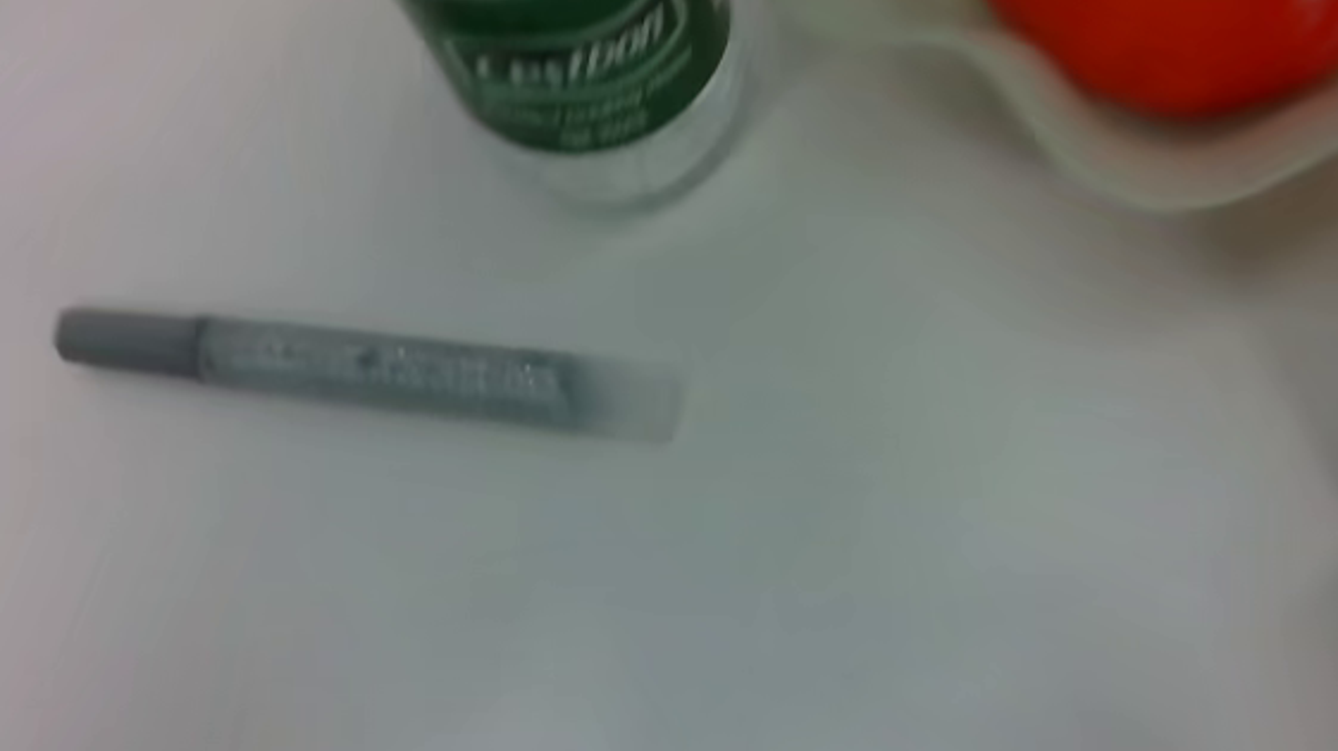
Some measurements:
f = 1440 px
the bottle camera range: 0.243 m
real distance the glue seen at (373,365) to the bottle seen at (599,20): 0.091 m
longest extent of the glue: 0.132 m
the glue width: 0.015 m
